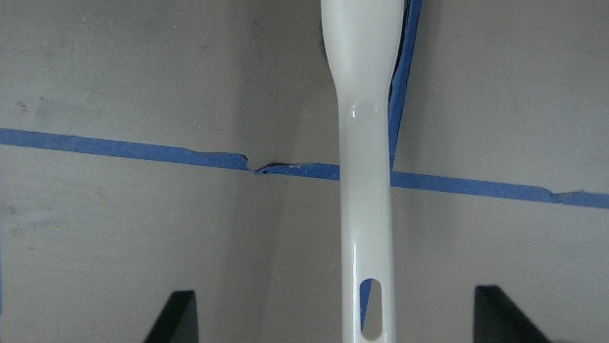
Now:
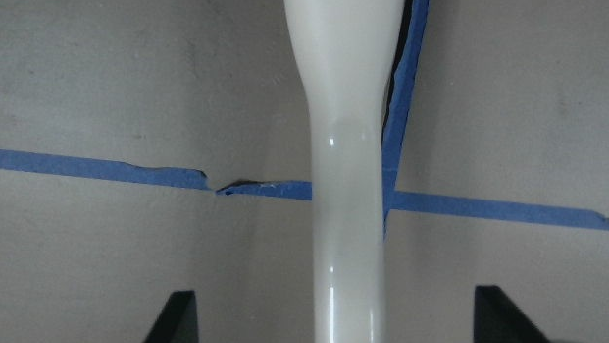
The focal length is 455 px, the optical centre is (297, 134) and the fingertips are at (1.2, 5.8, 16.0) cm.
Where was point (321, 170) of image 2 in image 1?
[346, 146]
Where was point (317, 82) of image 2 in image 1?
[342, 74]
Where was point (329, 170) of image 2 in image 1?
[351, 145]
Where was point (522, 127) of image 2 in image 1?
[487, 121]
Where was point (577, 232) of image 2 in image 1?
[531, 205]
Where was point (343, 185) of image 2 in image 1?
[363, 157]
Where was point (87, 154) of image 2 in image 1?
[155, 141]
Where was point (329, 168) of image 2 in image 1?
[352, 144]
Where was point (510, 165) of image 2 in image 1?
[479, 151]
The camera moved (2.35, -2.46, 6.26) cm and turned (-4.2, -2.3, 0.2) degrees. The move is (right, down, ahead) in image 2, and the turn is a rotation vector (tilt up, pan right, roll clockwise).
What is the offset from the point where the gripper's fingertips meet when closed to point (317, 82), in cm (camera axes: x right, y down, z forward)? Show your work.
Match in image 1: (342, 74)
Lens distortion: small
Corrected for the turn = (342, 74) rotated by (4.2, 2.3, -0.2) degrees = (361, 39)
Parallax in x = 361 - 317 = 44 px
Pixels from centre = 361 - 297 = 64 px
Depth = (focal length * move right - pixels from centre * move ahead) / parallax = (455 * 2.35 - 64 * 6.26) / 44 = (1069.25 - 400.64) / 44 = 668.61 / 44 = 15.2 cm
Right of the camera = (x - centre x) * depth / focal length = (317 - 297) * 15.2 / 455 = 0.7 cm
Down from the camera = (y - centre y) * depth / focal length = (82 - 134) * 15.2 / 455 = -1.7 cm
Offset = (right, down, depth) - fingertips = (0.7, -1.7, 15.2) - (1.2, 5.8, 16.0) = (-0.5, -7.5, -0.8) cm
Would the fingertips close on that exact spot? no
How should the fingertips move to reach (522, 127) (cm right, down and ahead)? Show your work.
Match in image 1: (487, 121)
Lens distortion: small
Corrected for the turn = (487, 121) rotated by (4.2, 2.3, -0.2) degrees = (510, 86)
Parallax in y = 86 - 127 = -41 px
Pixels from centre = 86 - 134 = -48 px
Depth = (focal length * move down - pixels from centre * move ahead) / parallax = (455 * (-2.46) - (-48) * 6.26) / (-41) = (-1119.3 - (-300.48)) / (-41) = -818.82 / (-41) = 20.0 cm
Right of the camera = (x - centre x) * depth / focal length = (522 - 297) * 20.0 / 455 = 9.9 cm
Down from the camera = (y - centre y) * depth / focal length = (127 - 134) * 20.0 / 455 = -0.3 cm
Offset = (right, down, depth) - fingertips = (9.9, -0.3, 20.0) - (1.2, 5.8, 16.0) = (8.7, -6.1, 4.0) cm
Would the fingertips close on that exact spot? no
